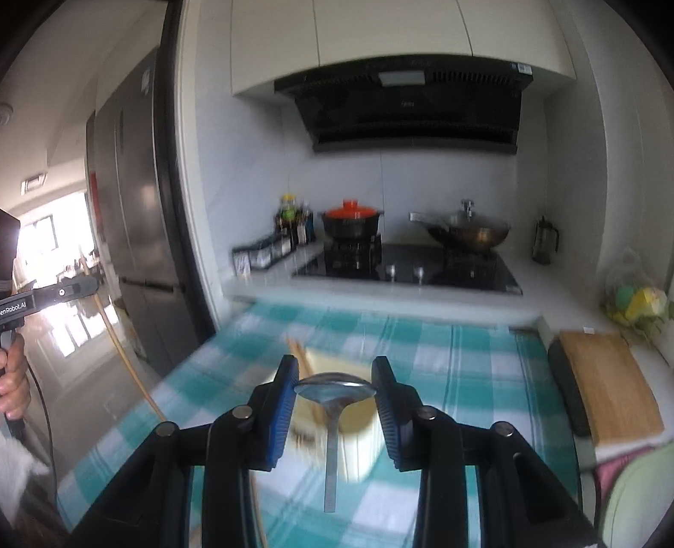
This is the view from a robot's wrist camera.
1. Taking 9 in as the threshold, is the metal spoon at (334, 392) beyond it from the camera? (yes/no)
no
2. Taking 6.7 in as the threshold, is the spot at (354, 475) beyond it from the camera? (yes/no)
yes
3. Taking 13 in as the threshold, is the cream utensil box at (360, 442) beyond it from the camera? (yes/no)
no
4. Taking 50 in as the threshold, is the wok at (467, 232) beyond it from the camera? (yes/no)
no
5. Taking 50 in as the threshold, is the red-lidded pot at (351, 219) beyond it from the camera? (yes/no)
no
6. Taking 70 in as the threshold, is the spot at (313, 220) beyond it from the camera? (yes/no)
no
